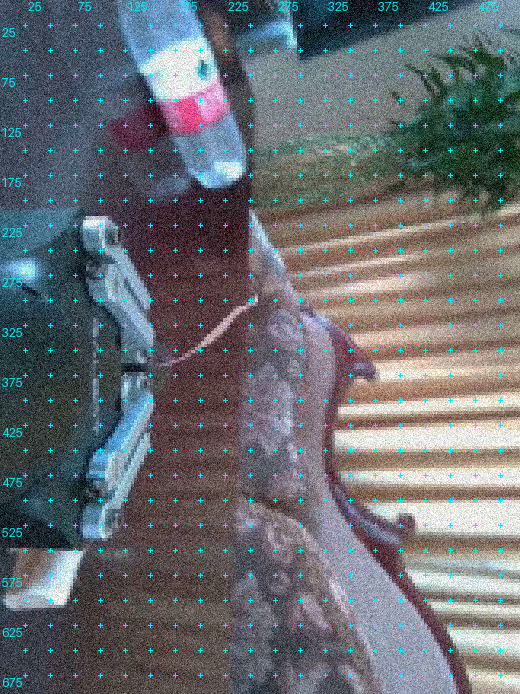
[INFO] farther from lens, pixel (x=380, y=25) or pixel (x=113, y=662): Pixel (x=380, y=25).
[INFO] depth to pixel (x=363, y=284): 2.47 metres.
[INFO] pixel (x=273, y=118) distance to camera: 2.71 metres.
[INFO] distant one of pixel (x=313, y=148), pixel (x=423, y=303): Pixel (x=423, y=303).
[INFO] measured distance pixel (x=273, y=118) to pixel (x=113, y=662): 2.95 metres.
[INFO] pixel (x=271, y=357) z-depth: 1.51 metres.
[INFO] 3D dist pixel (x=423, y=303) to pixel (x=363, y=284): 0.35 metres.
